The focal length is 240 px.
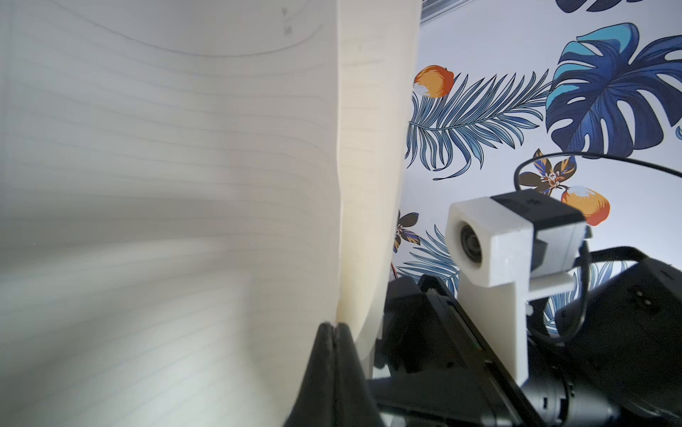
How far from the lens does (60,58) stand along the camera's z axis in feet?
0.267

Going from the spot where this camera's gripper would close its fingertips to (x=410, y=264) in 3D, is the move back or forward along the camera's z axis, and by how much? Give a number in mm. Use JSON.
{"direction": "forward", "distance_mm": 572}

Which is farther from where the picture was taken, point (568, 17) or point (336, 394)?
point (568, 17)

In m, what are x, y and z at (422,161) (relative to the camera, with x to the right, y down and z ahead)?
(0.221, -0.098, 0.614)

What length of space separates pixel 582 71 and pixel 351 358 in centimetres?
70.8

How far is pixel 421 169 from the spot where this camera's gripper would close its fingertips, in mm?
581

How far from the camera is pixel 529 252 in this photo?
10.8 centimetres

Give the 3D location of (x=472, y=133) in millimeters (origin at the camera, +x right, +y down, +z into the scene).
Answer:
(323, -151, 565)

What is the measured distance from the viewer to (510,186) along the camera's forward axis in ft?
1.824

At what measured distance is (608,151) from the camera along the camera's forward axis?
0.488 metres

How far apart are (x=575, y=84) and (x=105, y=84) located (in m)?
0.729

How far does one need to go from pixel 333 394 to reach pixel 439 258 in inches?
25.37

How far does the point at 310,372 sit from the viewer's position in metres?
0.068

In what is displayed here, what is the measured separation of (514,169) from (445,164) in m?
0.145

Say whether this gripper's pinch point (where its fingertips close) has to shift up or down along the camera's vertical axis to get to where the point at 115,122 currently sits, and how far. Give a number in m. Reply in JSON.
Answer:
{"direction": "up", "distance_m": 0.078}

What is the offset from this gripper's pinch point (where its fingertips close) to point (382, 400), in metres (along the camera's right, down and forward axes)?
(0.020, 0.029, 0.007)

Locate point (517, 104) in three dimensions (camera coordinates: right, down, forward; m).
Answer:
(0.402, -0.203, 0.527)

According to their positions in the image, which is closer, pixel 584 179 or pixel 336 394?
pixel 336 394

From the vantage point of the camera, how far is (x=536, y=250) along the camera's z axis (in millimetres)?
115

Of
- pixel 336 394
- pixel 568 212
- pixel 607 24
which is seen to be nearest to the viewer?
pixel 336 394

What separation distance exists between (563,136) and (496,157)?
12.5cm

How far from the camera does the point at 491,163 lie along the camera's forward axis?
1.840ft

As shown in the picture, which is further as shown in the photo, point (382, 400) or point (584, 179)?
point (584, 179)

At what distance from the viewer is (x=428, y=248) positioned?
642mm

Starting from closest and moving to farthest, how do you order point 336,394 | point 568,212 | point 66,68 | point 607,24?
1. point 336,394
2. point 66,68
3. point 568,212
4. point 607,24

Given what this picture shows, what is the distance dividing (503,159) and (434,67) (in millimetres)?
259

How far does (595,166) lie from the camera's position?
0.499m
